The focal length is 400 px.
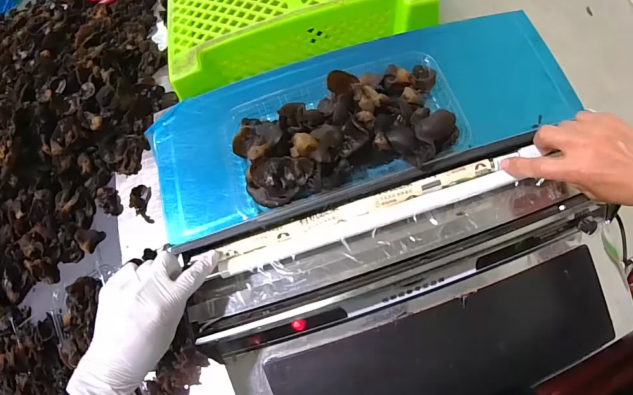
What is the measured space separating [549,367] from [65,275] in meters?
0.741

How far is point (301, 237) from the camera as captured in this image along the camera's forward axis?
38.4 centimetres

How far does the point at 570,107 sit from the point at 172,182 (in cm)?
45.9

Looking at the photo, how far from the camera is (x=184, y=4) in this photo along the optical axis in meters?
0.531

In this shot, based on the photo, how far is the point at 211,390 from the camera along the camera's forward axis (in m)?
0.496

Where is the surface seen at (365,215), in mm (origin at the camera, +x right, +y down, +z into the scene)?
(47, 17, 382)

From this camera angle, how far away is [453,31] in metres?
0.448

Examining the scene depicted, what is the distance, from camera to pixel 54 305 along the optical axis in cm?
55.7

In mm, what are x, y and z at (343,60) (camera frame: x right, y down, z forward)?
(28, -161, 450)

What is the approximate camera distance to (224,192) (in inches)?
15.93

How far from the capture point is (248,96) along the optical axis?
0.440 metres

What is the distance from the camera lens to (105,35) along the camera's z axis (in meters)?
0.701

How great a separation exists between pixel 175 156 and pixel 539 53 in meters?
0.452

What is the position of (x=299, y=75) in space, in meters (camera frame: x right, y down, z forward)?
(-0.023, -0.138, 0.441)

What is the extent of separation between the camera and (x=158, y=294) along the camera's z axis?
31.8 centimetres
